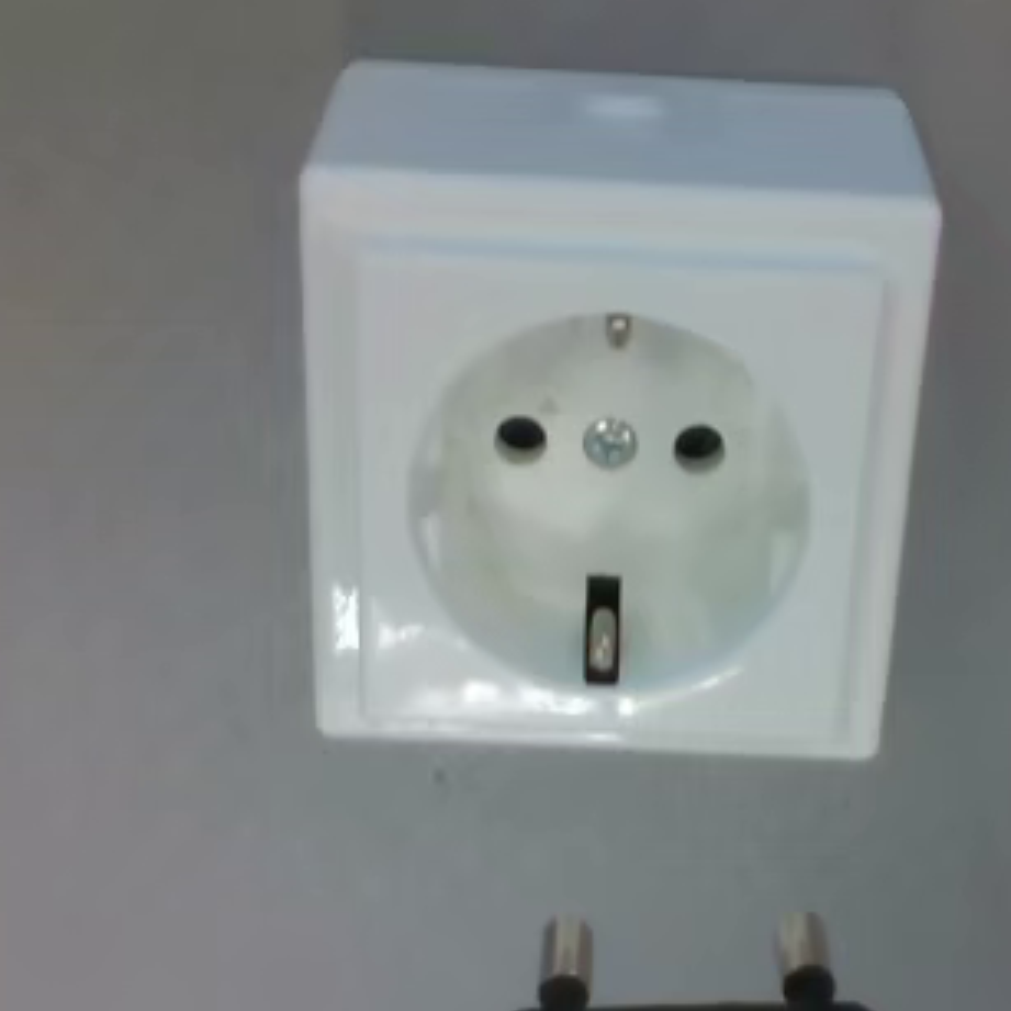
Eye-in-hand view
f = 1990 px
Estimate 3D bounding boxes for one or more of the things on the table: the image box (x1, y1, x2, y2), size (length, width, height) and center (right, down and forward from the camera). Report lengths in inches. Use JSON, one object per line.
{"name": "white power socket", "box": [303, 63, 939, 757], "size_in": [2.4, 2.3, 2.0], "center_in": [0.5, -0.5, 8.6]}

